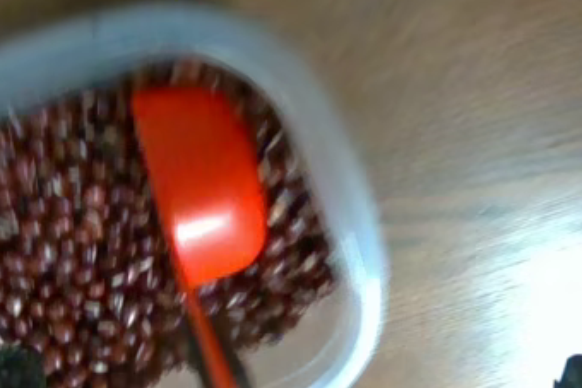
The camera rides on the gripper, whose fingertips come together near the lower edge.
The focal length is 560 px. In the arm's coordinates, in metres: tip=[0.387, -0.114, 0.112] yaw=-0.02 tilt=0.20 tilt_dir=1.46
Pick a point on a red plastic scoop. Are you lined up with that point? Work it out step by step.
Red plastic scoop: at (192, 132)
Where the gripper would land: (303, 234)
Error right in the picture ≈ -0.031 m
Error up in the picture ≈ 0.031 m
Picture right, in the arm's axes = (cos(yaw), sin(yaw)) = (cos(-0.02), sin(-0.02)) = (1.000, -0.020)
Picture up, in the arm's axes = (-sin(yaw), cos(yaw)) = (0.020, 1.000)
Move = error right * picture right + error up * picture up = -0.031 * (1.000, -0.020) + 0.031 * (0.020, 1.000) = (-0.030, 0.032) m
Goal = tip + move = (0.387, -0.114) + (-0.030, 0.032) = (0.357, -0.082) m
Distance to move = sqrt((-0.030)^2 + 0.032^2) = 0.044 m
Lined up (within 0.02 m)? 0.044 >= 0.02, so no
